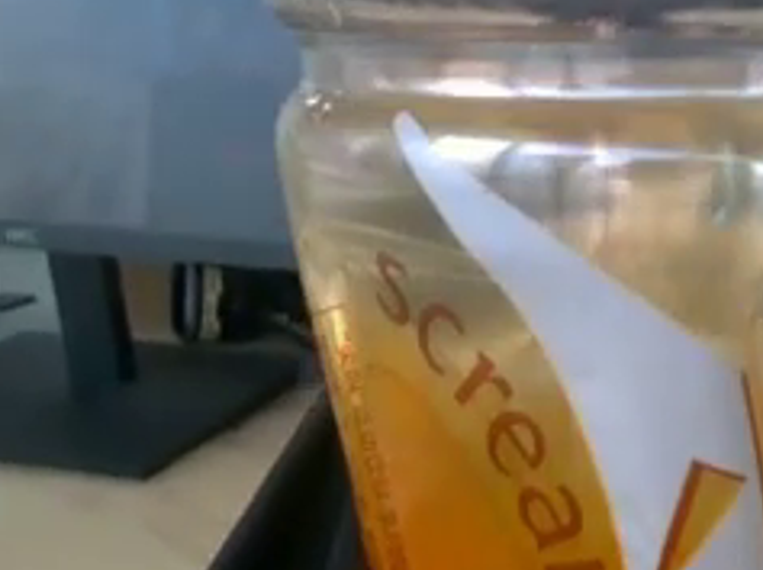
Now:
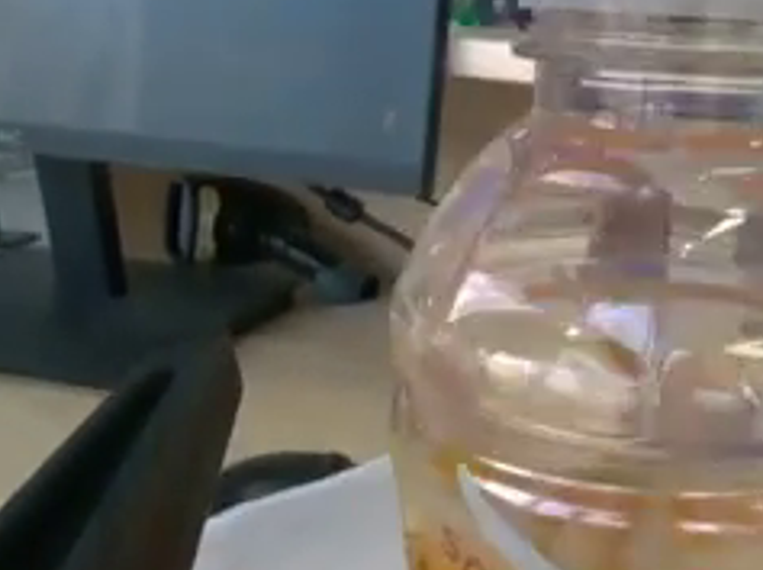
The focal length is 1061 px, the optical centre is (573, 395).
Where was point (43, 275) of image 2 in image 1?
[55, 363]
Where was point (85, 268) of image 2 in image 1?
[95, 355]
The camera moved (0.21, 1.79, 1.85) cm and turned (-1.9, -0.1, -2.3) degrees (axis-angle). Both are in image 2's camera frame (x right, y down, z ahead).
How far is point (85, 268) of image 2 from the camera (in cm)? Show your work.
In image 1: (95, 355)
Lens distortion: small
Corrected for the turn = (95, 355) rotated by (1.9, 0.1, 2.3) degrees = (99, 301)
Parallax in y = 301 - 268 = 33 px
Pixels from centre = 301 - 395 = -94 px
Depth = (focal length * move down - pixels from centre * move ahead) / parallax = (1061 * 1.79 - (-94) * 1.85) / 33 = (1899.19 - (-173.9)) / 33 = 2073.09 / 33 = 62.8 cm
